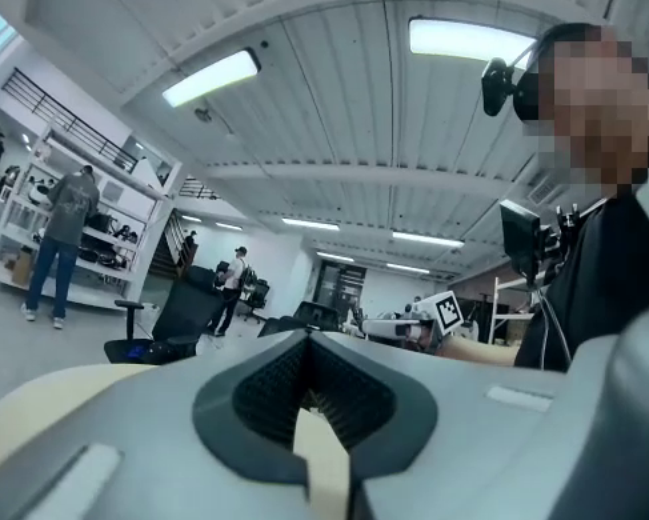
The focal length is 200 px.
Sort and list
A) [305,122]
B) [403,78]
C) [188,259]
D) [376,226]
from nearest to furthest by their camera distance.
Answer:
1. [403,78]
2. [305,122]
3. [376,226]
4. [188,259]

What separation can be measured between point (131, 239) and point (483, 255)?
351.83 inches

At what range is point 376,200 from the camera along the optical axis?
3232 mm

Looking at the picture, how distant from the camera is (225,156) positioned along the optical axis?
9.212 ft

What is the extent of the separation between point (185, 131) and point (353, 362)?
3583mm

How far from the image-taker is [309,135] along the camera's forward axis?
6.755ft

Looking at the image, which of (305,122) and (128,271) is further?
(128,271)

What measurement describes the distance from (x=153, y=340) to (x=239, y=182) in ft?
10.666

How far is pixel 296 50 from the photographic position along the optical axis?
3.486ft

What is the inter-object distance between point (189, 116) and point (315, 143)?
1.765 meters

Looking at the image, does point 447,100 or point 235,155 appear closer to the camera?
point 447,100

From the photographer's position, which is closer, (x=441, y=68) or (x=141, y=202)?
(x=441, y=68)

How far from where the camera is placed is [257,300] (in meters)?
5.462

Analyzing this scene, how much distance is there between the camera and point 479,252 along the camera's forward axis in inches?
157.51

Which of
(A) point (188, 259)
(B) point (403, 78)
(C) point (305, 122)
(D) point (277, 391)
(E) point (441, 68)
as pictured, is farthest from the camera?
(A) point (188, 259)

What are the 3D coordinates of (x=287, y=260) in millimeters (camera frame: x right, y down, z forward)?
(-1020, 29, 5493)

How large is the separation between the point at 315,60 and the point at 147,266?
11.819 feet

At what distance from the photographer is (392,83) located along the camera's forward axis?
4.033 ft

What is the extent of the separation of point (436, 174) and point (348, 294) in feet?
12.844

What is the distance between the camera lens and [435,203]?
2.820 m

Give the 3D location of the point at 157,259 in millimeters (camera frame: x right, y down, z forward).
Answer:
(-4919, 120, 4904)

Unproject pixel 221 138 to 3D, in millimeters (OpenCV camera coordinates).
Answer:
(-1456, -1726, 2339)

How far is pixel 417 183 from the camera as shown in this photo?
2.280 m
